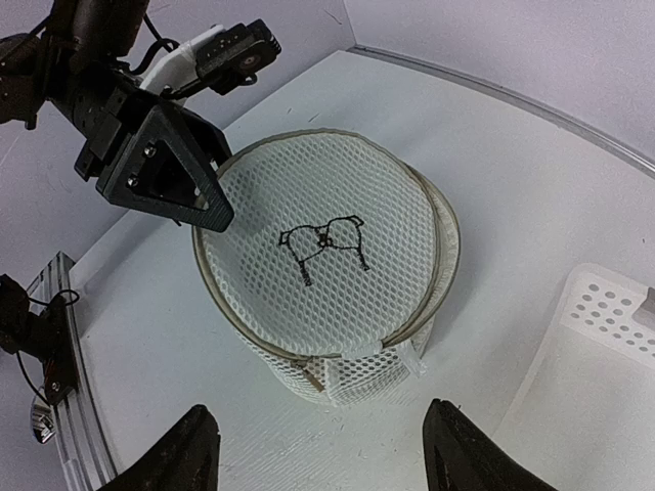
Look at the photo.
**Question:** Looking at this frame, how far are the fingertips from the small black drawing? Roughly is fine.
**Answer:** 14cm

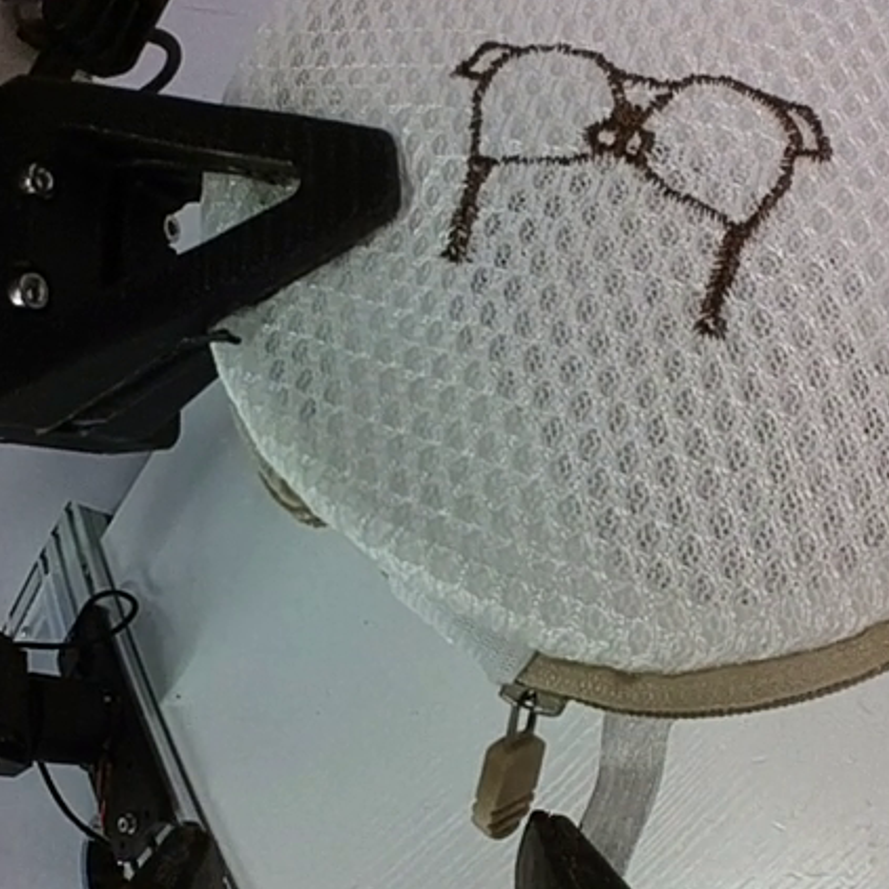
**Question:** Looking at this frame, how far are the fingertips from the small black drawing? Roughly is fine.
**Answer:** 11cm

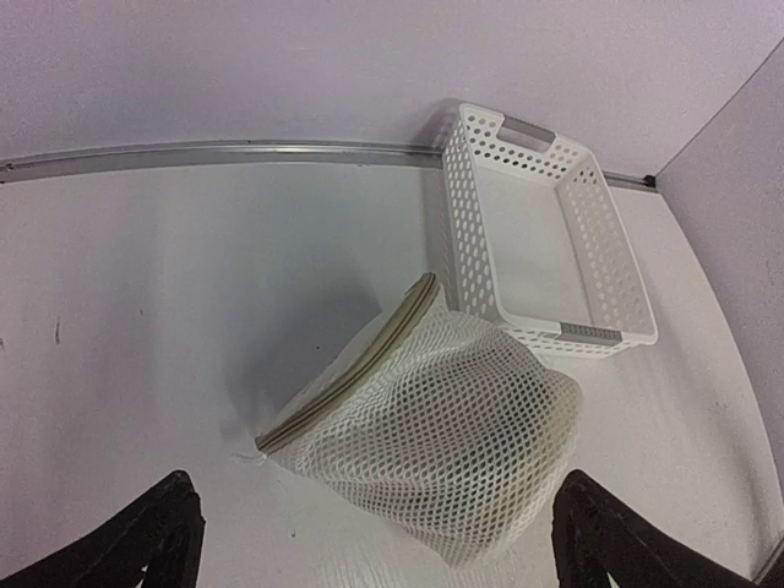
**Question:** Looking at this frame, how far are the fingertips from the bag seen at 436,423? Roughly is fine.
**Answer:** 13cm

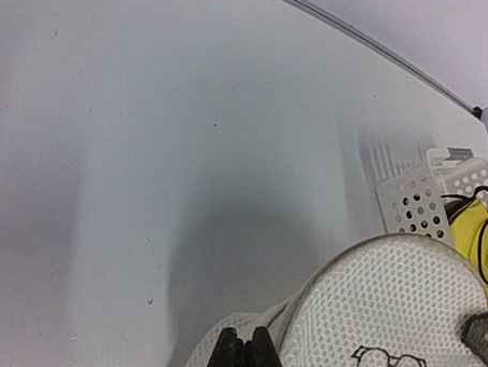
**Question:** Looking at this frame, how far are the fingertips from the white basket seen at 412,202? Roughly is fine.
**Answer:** 32cm

